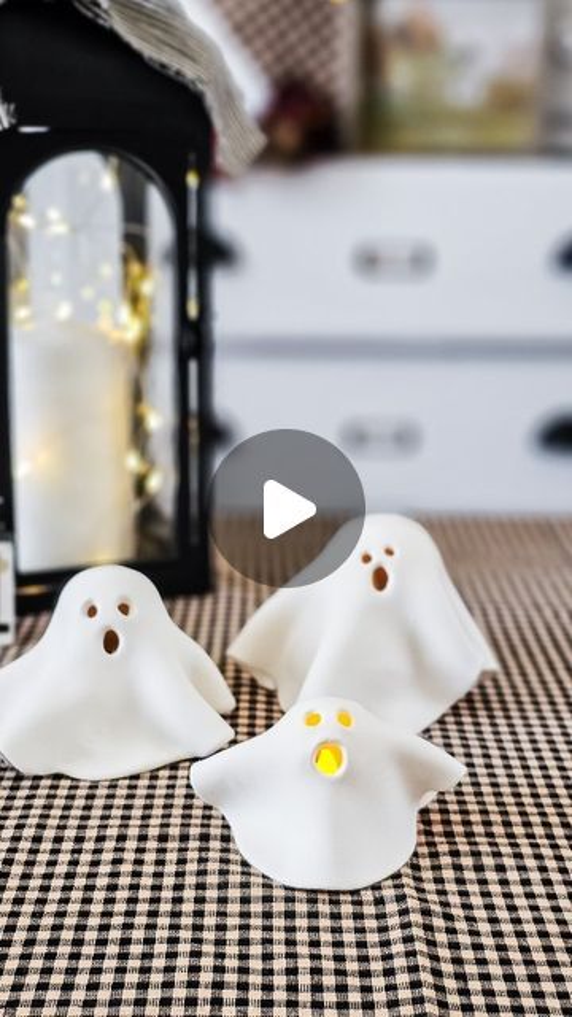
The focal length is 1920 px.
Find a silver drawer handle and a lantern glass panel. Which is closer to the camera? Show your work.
Silver drawer handle: pixel (382, 437), depth ≈ 186.4 cm
Lantern glass panel: pixel (91, 366), depth ≈ 98.3 cm
Comparison: 98.3 < 186.4
Answer: lantern glass panel
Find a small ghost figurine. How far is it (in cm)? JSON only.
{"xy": [324, 793], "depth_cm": 75.8}
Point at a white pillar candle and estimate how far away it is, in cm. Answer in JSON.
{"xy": [70, 447], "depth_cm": 98.7}
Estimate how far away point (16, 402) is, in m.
0.97
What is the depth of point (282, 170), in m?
1.76
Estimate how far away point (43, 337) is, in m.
0.97
